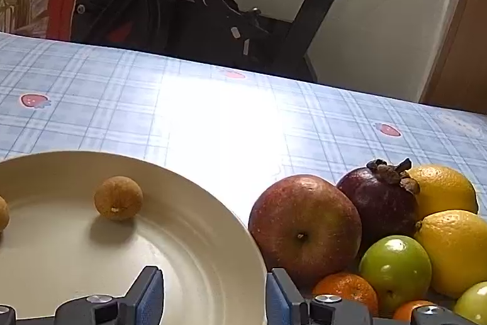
Question: If each were laid down on its own shelf, which would need the shorter shelf, the red apple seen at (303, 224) or the small brown fruit seen at (118, 198)? Format: JSON
Answer: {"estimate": "the small brown fruit"}

Question: Is there more horizontal room between the small brown fruit seen at (118, 198) and the left edge of the photo than between it and the right edge? Format: JSON
Answer: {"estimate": "no"}

Question: To crop this photo so the small brown fruit seen at (118, 198) stays in but the red apple is cut off, which side should I trim from, right or left? Format: JSON
Answer: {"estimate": "right"}

